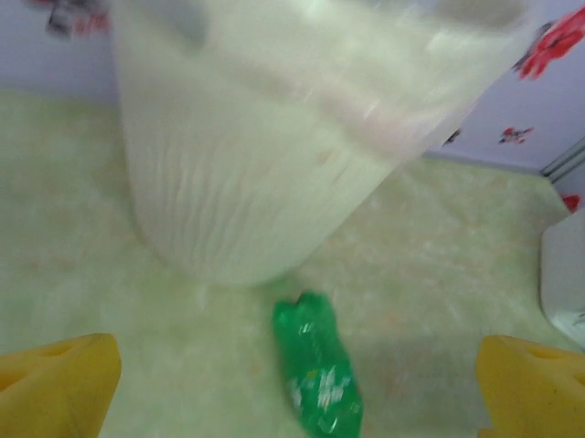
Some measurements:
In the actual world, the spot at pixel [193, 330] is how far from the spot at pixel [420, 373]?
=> 25 cm
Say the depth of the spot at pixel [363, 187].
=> 25 cm
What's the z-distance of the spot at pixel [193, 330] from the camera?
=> 34 cm
